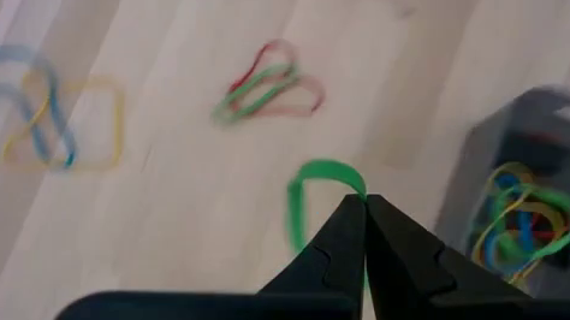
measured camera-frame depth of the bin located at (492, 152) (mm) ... 241
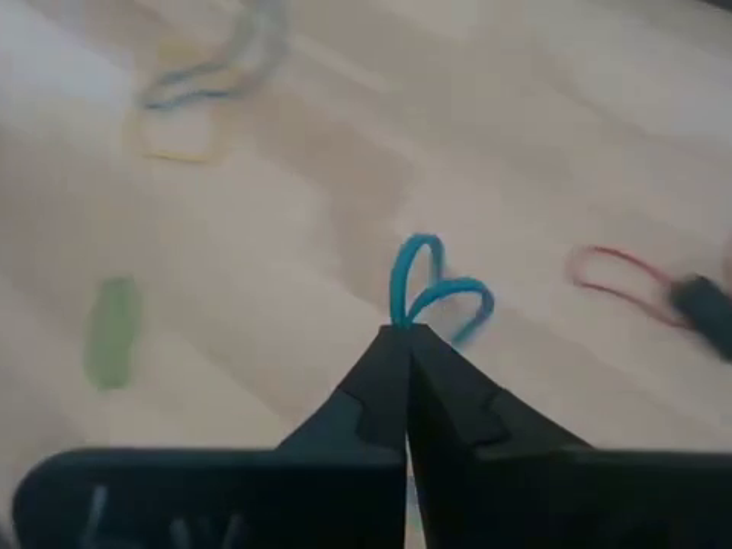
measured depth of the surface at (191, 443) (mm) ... 323
